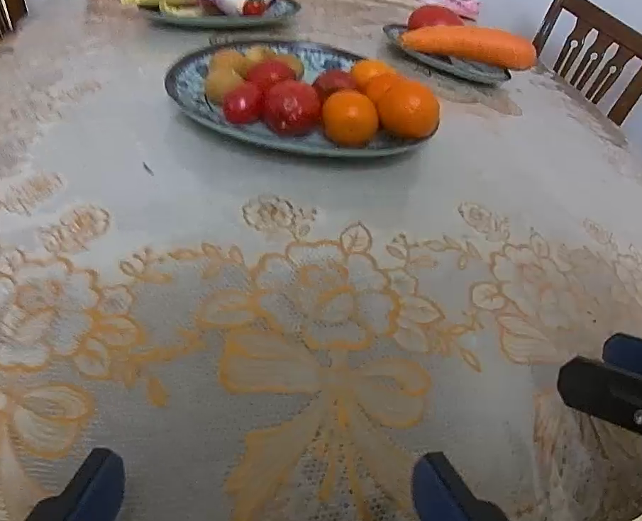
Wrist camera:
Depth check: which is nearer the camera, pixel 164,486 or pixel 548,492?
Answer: pixel 164,486
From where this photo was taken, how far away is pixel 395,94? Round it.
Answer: 22 centimeters
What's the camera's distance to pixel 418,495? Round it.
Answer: 10 centimeters
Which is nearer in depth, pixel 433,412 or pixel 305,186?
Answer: pixel 433,412
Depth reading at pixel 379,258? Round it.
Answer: 19 centimeters
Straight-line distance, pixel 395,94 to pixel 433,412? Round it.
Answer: 16 centimeters
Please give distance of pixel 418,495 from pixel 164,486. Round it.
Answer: 7 centimeters
